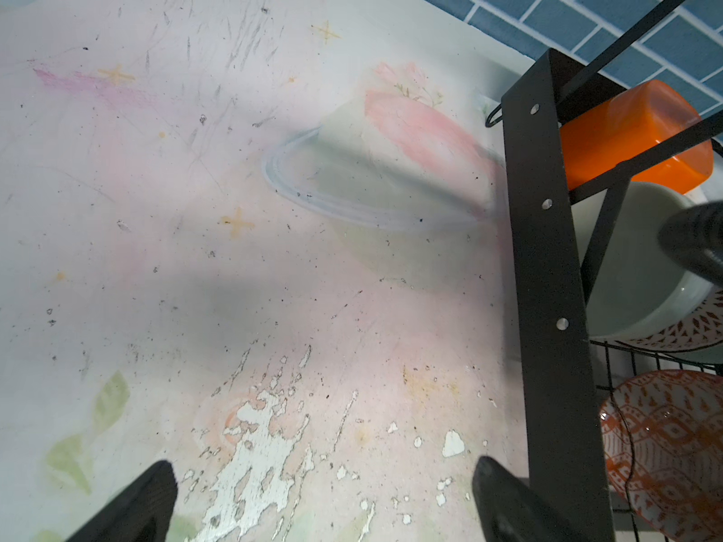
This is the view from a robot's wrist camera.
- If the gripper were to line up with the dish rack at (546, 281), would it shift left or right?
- Right
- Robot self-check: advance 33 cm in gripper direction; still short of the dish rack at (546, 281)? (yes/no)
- No
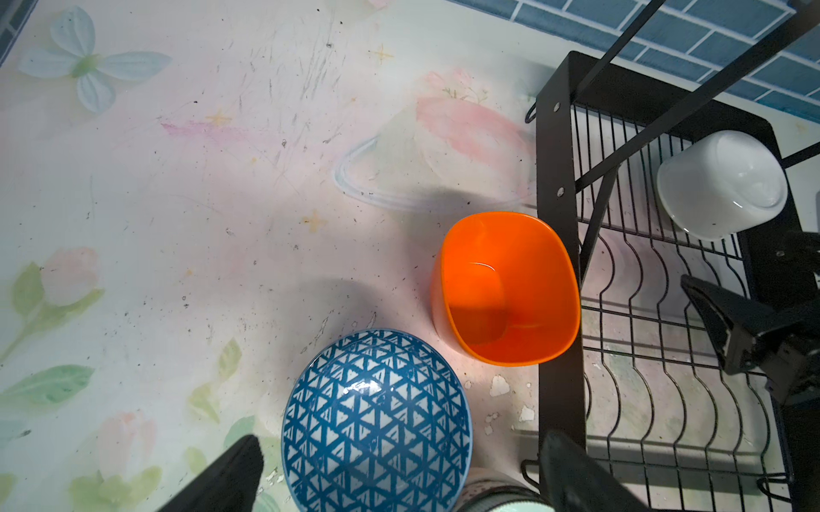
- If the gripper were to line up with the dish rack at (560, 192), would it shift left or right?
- Right
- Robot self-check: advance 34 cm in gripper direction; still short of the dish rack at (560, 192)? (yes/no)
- No
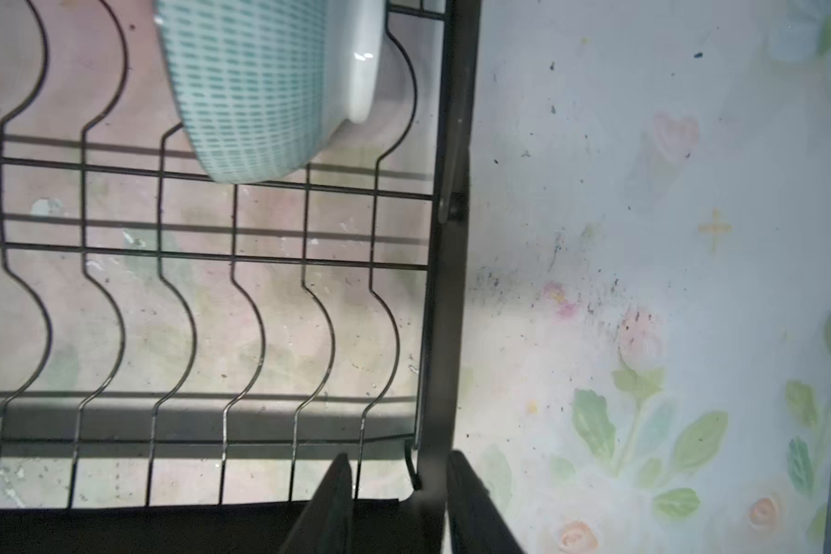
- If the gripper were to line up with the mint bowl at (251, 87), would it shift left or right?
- Left
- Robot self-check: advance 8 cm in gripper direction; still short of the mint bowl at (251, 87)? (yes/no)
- No
